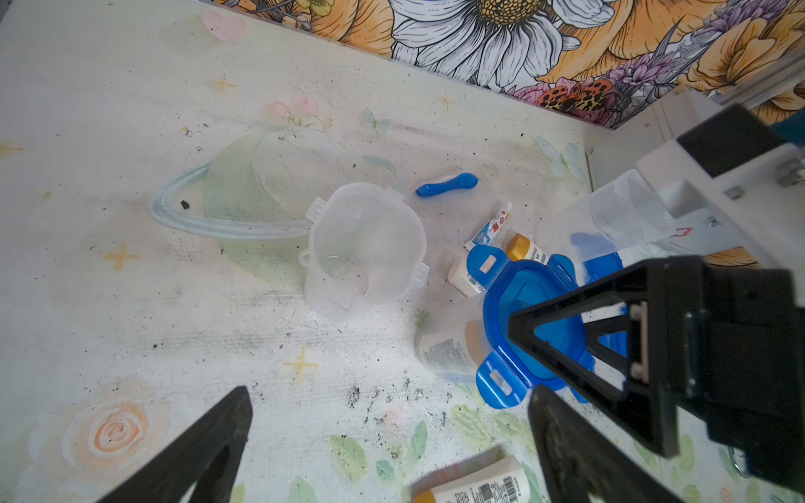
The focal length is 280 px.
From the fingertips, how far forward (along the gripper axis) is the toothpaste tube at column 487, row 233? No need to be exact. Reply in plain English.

Approximately 29 centimeters.

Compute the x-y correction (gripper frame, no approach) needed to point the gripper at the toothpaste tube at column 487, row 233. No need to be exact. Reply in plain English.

The gripper should go 13 centimeters right and 7 centimeters down.

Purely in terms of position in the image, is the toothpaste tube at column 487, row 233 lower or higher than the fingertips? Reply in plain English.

In the image, the toothpaste tube at column 487, row 233 appears higher than the fingertips.

